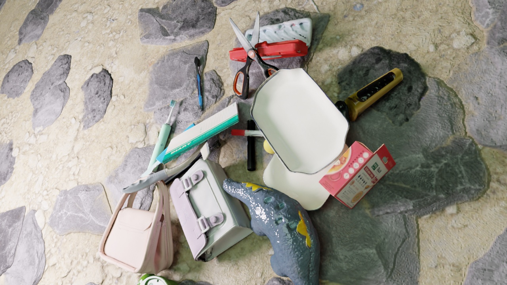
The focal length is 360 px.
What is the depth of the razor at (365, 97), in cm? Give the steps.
Opposite edges: (342, 112), (403, 77)
Physical span across the line of sight ≈ 14.7 cm
Span in pixels = sqrt((403 - 342)^2 + (112 - 77)^2) = 70 px
Distance = focal length * physical span / span in pixels = 360 * 14.7 / 70 = 75.6 cm
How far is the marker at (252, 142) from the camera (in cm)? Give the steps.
Opposite edges: (251, 119), (251, 171)
Physical span across the line of sight ≈ 12.6 cm
Span in pixels = 171 - 119 = 52 px
Distance = focal length * physical span / span in pixels = 360 * 12.6 / 52 = 87.2 cm
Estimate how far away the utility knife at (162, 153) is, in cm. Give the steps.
Opposite edges: (191, 124), (144, 176)
Physical span across the line of sight ≈ 19.4 cm
Span in pixels = sqrt((191 - 144)^2 + (176 - 124)^2) = 70 px
Distance = focal length * physical span / span in pixels = 360 * 19.4 / 70 = 99.8 cm
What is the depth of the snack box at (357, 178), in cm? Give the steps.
Opposite edges: (384, 144), (333, 196)
Physical span across the line of sight ≈ 13.7 cm
Span in pixels = sqrt((384 - 333)^2 + (196 - 144)^2) = 73 px
Distance = focal length * physical span / span in pixels = 360 * 13.7 / 73 = 67.6 cm
